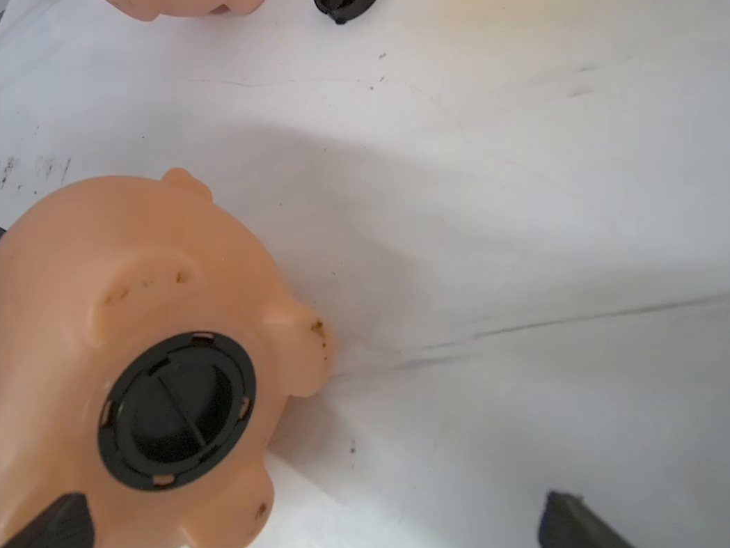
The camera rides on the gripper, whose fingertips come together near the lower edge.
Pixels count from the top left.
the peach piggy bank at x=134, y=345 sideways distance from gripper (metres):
left 0.041
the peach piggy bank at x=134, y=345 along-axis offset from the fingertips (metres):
0.025
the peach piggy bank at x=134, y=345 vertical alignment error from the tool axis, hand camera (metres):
up 0.024
